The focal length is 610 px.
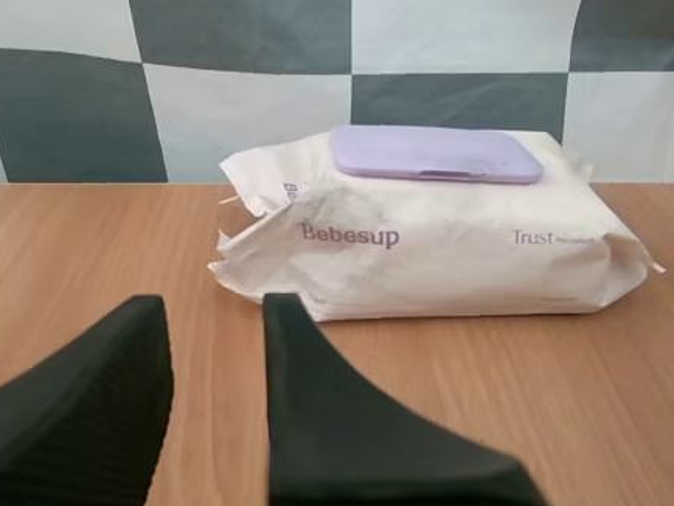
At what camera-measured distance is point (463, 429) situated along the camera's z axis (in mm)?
279

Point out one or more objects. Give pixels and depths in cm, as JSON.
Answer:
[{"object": "wipes pack", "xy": [437, 256], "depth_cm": 30.2}]

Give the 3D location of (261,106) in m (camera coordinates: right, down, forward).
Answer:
(-0.055, -0.107, 0.430)

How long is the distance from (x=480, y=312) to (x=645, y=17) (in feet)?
0.799

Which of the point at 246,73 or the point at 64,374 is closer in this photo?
the point at 64,374

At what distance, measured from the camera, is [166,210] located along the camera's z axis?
420 millimetres

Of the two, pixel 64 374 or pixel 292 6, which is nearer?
pixel 64 374

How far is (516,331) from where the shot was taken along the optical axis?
332 millimetres

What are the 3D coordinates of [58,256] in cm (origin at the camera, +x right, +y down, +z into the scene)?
(-17.8, 0.3, 37.3)

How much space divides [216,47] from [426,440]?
0.393 meters

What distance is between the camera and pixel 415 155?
12.57 inches

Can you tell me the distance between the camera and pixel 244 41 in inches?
16.05

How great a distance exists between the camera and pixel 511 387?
0.300 m

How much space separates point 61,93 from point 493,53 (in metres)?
0.320

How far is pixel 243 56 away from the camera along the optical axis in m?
0.413

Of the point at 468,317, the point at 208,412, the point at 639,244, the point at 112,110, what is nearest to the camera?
the point at 208,412

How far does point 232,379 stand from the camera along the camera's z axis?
0.298m

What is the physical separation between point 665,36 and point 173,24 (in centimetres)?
33.7
